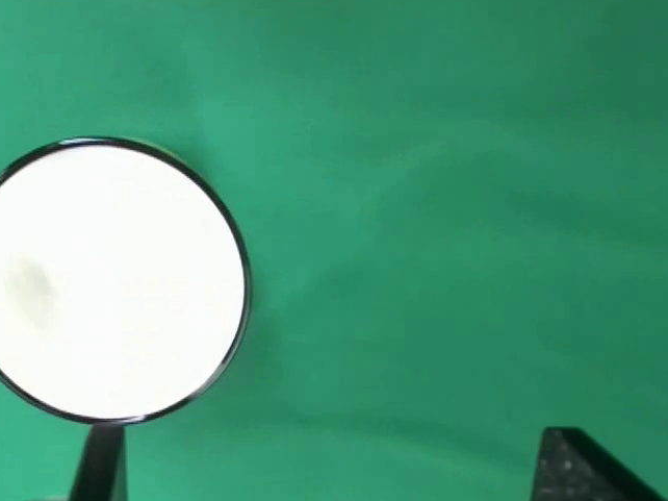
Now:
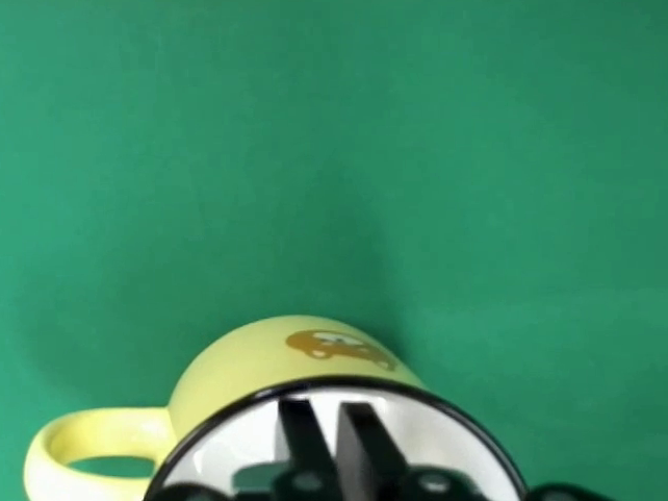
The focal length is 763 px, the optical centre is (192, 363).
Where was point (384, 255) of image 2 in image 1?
[188, 90]
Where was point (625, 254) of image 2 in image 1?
[376, 94]
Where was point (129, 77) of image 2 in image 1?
out of view
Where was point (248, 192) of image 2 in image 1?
[77, 33]
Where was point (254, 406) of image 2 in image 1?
[38, 159]
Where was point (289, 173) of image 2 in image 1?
[110, 18]
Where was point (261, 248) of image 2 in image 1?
[90, 81]
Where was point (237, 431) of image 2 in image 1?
[29, 179]
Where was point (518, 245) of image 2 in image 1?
[293, 84]
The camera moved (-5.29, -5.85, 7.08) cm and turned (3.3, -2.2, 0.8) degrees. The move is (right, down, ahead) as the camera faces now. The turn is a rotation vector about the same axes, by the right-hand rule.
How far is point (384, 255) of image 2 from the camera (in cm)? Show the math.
Same point in image 1: (188, 90)
Lens distortion: small
Corrected for the turn = (188, 90) rotated by (-3.3, 2.2, -0.8) degrees = (214, 138)
Disparity in x = 214 - 384 = -170 px
Pixels from centre = 214 - 192 = 22 px
Depth = (focal length * move right - pixels from centre * move ahead) / disparity = (763 * (-5.29) - 22 * 7.08) / (-170) = (-4036.27 - 155.76) / (-170) = -4192.03 / (-170) = 24.7 cm
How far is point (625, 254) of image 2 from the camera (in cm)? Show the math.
Same point in image 1: (376, 94)
Lens distortion: small
Corrected for the turn = (376, 94) rotated by (-3.3, 2.2, -0.8) degrees = (400, 137)
Disparity in x = 400 - 625 = -225 px
Pixels from centre = 400 - 192 = 208 px
Depth = (focal length * move right - pixels from centre * move ahead) / disparity = (763 * (-5.29) - 208 * 7.08) / (-225) = (-4036.27 - 1472.64) / (-225) = -5508.91 / (-225) = 24.5 cm
